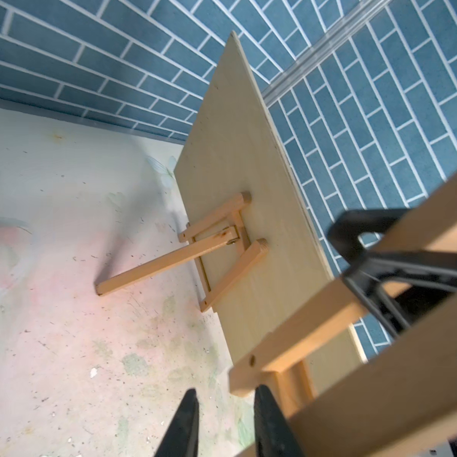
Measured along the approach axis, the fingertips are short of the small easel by 0.28 metres.
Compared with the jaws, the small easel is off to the right.
